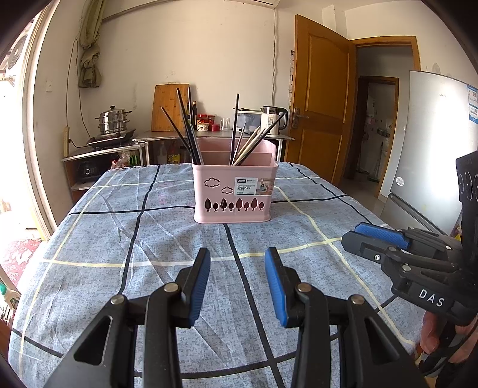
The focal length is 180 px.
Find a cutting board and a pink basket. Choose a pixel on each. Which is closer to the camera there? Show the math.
Cutting board: at (165, 93), depth ≈ 128.6 cm
Pink basket: at (229, 194), depth ≈ 31.7 cm
Comparison: 31.7 < 128.6
Closer: pink basket
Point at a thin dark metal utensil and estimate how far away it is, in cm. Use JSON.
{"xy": [231, 156], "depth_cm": 32.3}
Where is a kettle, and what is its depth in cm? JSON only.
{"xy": [271, 113], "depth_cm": 123.0}
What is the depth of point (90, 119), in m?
1.173
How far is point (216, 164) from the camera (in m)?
0.330
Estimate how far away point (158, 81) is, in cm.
124.2
